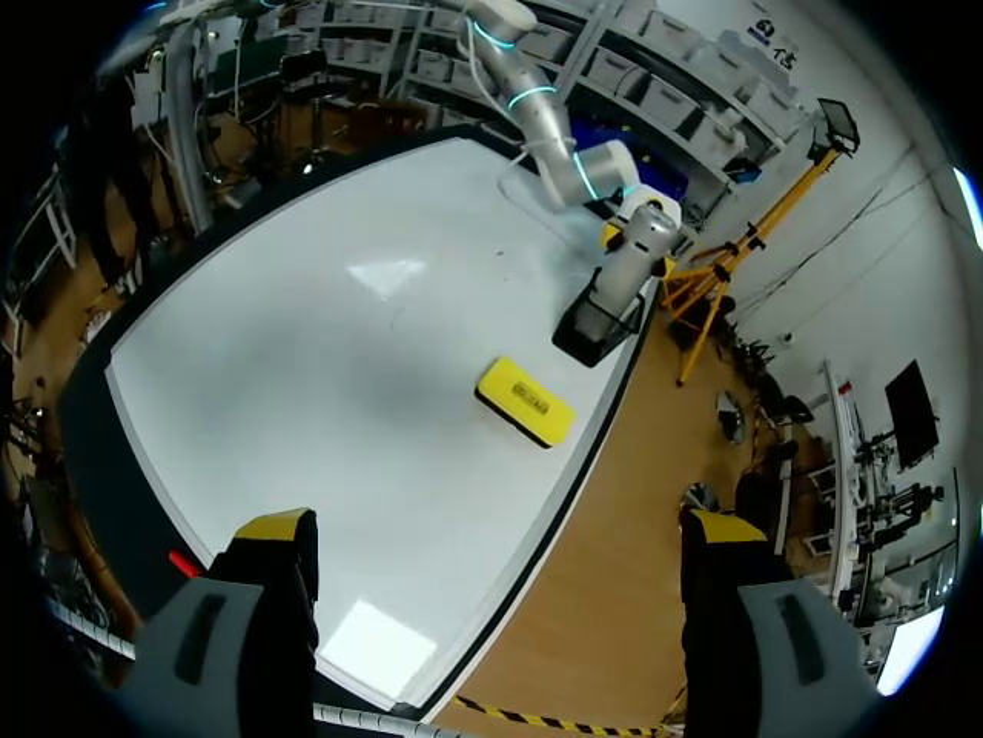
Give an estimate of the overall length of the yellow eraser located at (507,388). 0.109 m
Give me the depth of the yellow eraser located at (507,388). 0.349 m
